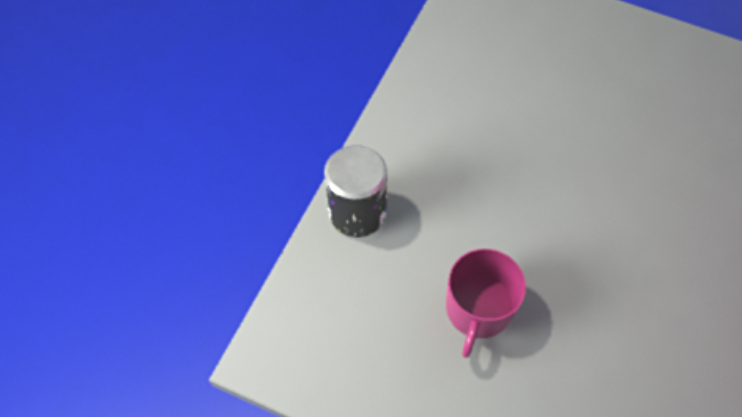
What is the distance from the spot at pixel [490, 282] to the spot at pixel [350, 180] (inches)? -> 8.6
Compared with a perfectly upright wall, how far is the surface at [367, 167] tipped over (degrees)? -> 90
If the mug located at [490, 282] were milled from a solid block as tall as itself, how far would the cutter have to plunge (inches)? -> 2.6
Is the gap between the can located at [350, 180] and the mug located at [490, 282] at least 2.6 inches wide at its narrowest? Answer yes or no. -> Yes.
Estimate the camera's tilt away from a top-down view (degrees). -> 29
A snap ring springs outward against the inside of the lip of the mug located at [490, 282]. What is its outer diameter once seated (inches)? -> 3.4
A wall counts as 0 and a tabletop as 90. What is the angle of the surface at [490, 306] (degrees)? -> 90
